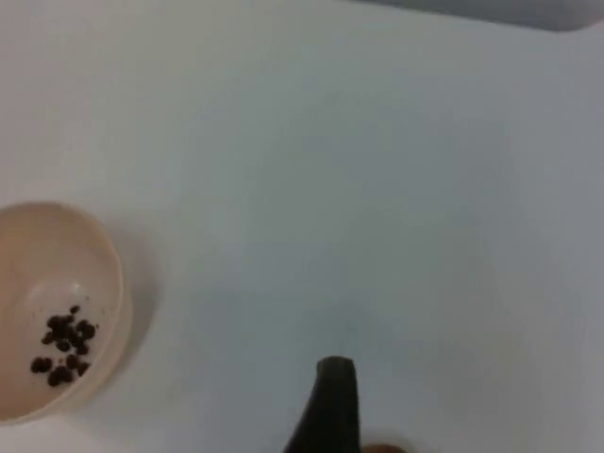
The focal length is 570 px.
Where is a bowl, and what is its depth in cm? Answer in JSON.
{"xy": [47, 274], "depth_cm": 43.6}
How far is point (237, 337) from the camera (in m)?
0.411
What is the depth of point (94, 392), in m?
0.405
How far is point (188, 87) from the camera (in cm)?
51.6
